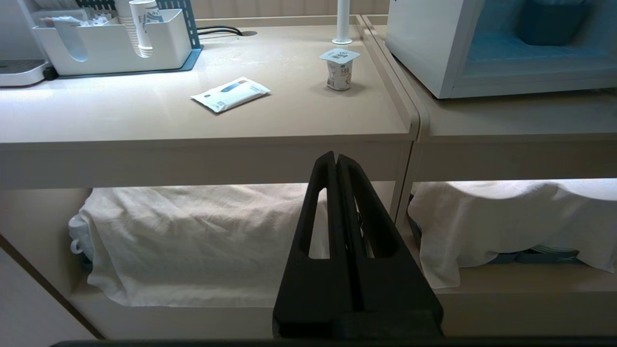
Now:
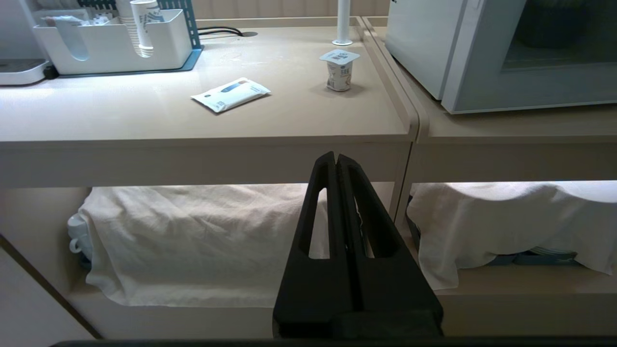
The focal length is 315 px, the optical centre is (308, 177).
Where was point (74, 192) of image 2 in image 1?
[75, 193]
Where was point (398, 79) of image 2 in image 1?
[398, 77]
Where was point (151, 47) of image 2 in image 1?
[150, 47]
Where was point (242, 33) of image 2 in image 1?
[241, 32]
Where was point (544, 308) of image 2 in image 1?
[546, 306]
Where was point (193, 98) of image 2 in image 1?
[192, 98]
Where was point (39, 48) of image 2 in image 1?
[38, 49]
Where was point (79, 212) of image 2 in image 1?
[80, 213]
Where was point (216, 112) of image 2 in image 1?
[216, 112]
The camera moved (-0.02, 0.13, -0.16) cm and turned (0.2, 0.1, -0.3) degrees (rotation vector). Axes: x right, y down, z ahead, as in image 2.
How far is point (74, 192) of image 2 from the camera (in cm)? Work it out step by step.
Same point in image 1: (75, 193)
Lens distortion: small
Corrected for the turn = (75, 193) rotated by (-0.2, -0.1, 0.3) degrees = (74, 193)
Disparity in y = 193 - 192 = 1 px, too small to triangulate
Depth by eye ≈ 84.6 cm
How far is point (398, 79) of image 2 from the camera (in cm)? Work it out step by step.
Same point in image 1: (398, 77)
Lens distortion: small
Corrected for the turn = (398, 77) rotated by (-0.2, -0.1, 0.3) degrees = (398, 79)
Disparity in x = 398 - 398 = 0 px, too small to triangulate
Depth by eye ≈ 60.1 cm
